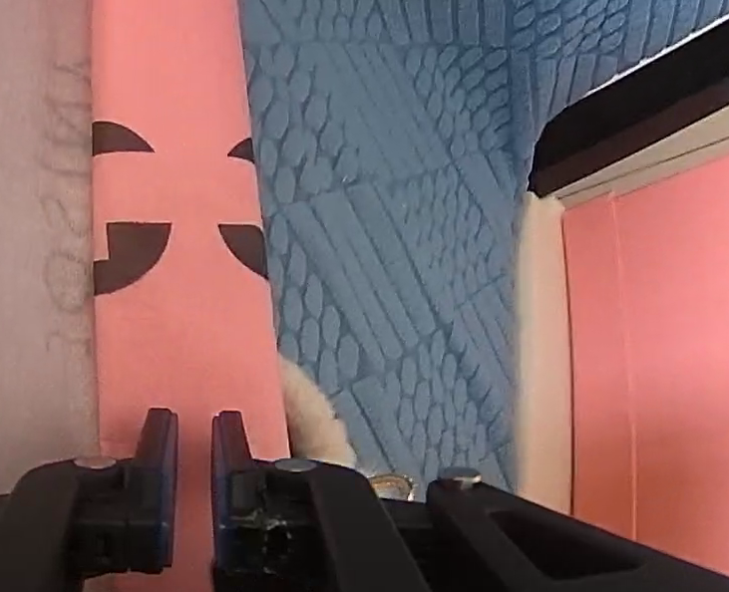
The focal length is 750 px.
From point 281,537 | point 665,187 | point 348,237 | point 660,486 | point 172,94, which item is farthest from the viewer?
point 665,187

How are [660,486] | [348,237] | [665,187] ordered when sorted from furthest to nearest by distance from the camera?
[665,187], [660,486], [348,237]

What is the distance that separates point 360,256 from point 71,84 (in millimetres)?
137

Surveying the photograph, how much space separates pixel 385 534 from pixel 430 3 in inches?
12.66

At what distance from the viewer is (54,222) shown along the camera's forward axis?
0.532ft

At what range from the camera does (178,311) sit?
16.4cm

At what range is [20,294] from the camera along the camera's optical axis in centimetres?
15.0

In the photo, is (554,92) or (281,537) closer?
(281,537)

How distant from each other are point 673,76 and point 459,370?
227mm

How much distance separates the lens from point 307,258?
261 mm

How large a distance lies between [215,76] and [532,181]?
0.991 feet

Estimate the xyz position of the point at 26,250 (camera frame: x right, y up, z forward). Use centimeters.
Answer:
(-7.5, 1.0, 15.4)

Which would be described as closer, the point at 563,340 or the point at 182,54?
the point at 182,54

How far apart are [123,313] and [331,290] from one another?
0.12 m

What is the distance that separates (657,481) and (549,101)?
0.21 m

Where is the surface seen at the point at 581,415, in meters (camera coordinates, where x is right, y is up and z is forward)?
(0.126, -0.067, 0.409)

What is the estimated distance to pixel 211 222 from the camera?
6.91 inches

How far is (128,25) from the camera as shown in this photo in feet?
0.59

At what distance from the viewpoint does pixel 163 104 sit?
0.18 m

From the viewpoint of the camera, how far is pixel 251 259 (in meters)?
0.18

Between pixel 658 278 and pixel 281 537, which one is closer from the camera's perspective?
pixel 281 537

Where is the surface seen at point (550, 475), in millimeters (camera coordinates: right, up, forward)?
(102, -95, 382)

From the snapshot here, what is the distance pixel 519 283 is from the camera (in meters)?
0.40
